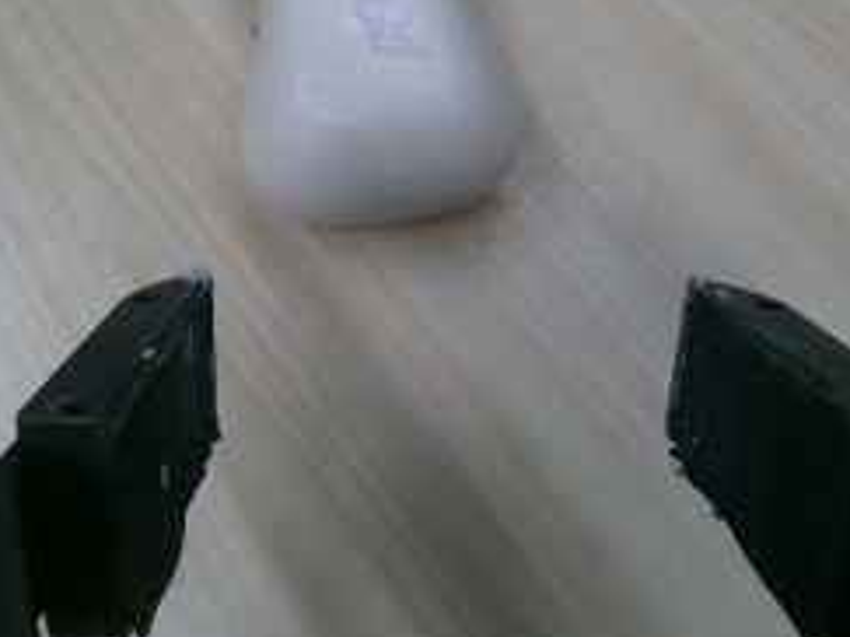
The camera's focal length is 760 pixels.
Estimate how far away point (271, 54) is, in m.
0.134
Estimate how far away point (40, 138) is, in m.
0.161
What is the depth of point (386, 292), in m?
0.150
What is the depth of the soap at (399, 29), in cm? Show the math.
Actual size ≈ 4.1 cm
Edge pixels: (253, 39), (479, 25)
Size in pixels = sqrt((479 - 253)^2 + (39 - 25)^2) = 226 px
Distance = focal length * actual size / size in pixels = 760 * 4.1 / 226 = 13.8 cm
